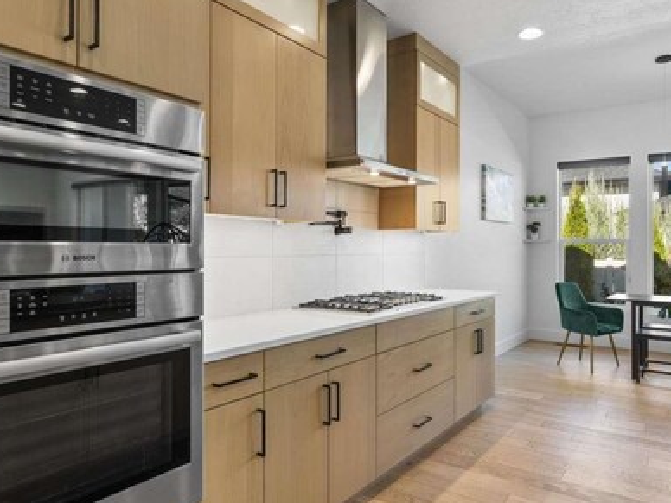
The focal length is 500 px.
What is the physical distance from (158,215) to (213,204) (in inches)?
24.0

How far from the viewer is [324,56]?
105 inches

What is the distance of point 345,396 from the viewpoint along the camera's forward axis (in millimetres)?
2283

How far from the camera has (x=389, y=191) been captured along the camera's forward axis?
11.9 ft

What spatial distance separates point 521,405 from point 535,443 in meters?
0.77

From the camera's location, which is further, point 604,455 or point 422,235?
point 422,235

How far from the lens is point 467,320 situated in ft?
11.2

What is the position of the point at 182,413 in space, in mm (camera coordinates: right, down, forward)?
(-459, 493, 1534)

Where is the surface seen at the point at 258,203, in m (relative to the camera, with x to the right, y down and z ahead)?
(-0.34, -0.22, 2.27)

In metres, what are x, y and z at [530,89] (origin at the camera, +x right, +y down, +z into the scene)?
(2.15, -1.79, 5.33)

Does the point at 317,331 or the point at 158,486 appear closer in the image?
the point at 158,486

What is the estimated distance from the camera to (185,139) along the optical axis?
1.53 metres

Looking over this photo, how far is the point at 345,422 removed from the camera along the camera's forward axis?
2281 millimetres

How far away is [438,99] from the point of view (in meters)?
3.84

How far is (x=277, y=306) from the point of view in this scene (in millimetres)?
2869

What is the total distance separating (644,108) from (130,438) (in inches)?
254

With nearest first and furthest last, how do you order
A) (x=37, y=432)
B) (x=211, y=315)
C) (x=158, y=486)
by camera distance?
1. (x=37, y=432)
2. (x=158, y=486)
3. (x=211, y=315)

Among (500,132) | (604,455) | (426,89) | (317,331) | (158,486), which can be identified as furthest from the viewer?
(500,132)

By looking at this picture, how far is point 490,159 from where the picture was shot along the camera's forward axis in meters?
5.33

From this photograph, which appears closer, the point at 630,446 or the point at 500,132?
the point at 630,446

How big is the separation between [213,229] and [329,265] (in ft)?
3.23

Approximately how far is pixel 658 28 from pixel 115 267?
4.05m

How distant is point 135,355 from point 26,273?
35 centimetres
